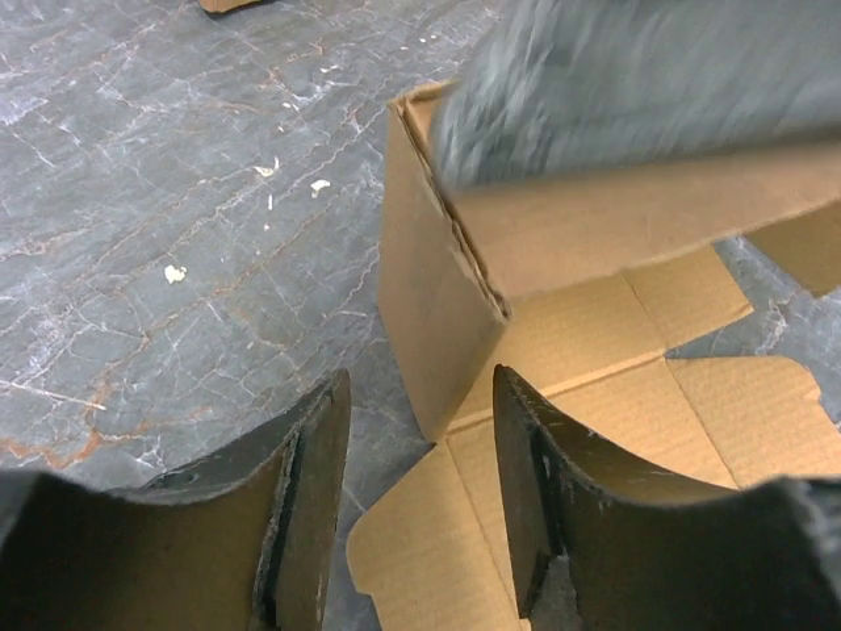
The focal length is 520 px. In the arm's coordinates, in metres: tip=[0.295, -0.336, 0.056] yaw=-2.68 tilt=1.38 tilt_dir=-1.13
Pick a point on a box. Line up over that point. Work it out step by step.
Box: at (509, 289)
Spot straight below the gripper: (420, 384)
Offset right in the picture ≈ 0.011 m
Offset up in the picture ≈ -0.003 m
Picture right, in the arm's axes = (cos(yaw), sin(yaw)) = (cos(-2.68), sin(-2.68)) = (-0.895, -0.445)
Picture up, in the arm's axes = (-sin(yaw), cos(yaw)) = (0.445, -0.895)
Move = offset right * picture right + offset up * picture up = 0.011 * (-0.895, -0.445) + (-0.003) * (0.445, -0.895) = (-0.011, -0.002) m
Goal = tip + move = (0.295, -0.336) + (-0.011, -0.002) = (0.284, -0.338) m
Distance to move = sqrt((-0.011)^2 + (-0.002)^2) = 0.011 m
Lined up already (within 0.02 m)? 0.011 < 0.02, so yes
